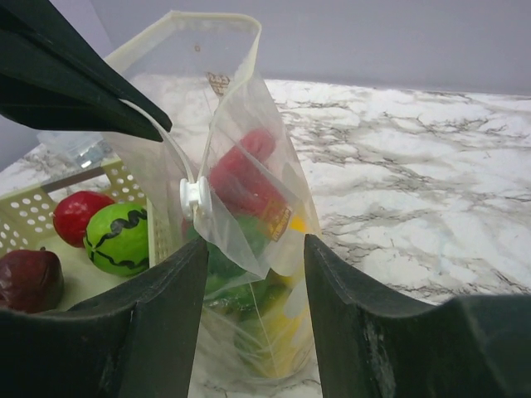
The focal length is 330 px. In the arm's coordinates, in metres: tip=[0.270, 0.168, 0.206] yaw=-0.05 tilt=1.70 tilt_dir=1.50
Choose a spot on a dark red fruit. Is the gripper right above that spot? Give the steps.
Dark red fruit: pixel (76, 209)
Spot straight below the gripper: (299, 386)
Offset right in the image ≈ -0.243 m
Offset up in the image ≈ 0.180 m
Image right, in the arm's axes = (cos(yaw), sin(yaw)) = (cos(-0.05), sin(-0.05)) = (0.999, -0.050)
Image up, in the arm's axes = (-sin(yaw), cos(yaw)) = (0.050, 0.999)
Move = offset right × image right + offset up × image up = -0.243 × (0.999, -0.050) + 0.180 × (0.050, 0.999) = (-0.234, 0.192) m
New position = tip + move = (0.270, 0.168) + (-0.234, 0.192) = (0.036, 0.360) m
Distance to move = √((-0.234)² + 0.192²) = 0.303 m
Lined up (within 0.02 m)? 0.303 ≥ 0.02, so no
